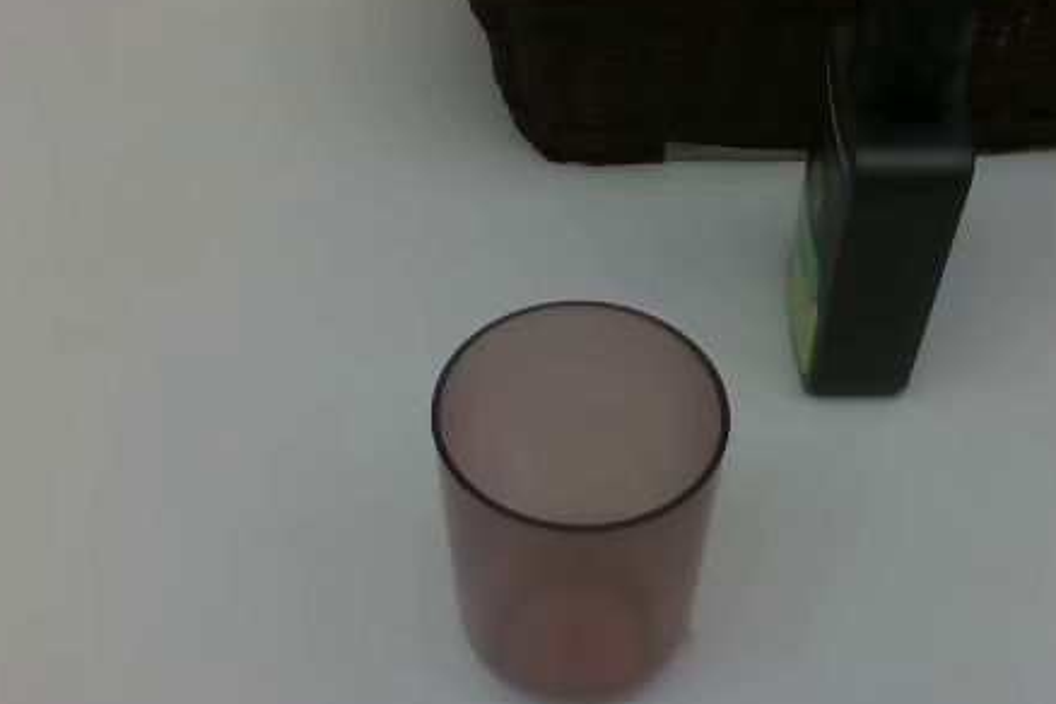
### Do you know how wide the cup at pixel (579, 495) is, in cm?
Around 6.6 cm

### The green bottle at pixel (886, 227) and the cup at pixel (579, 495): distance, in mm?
Around 113 mm

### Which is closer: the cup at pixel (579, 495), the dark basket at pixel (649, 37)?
The cup

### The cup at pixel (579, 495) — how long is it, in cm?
Around 10.9 cm

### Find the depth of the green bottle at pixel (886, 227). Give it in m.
Around 0.405 m

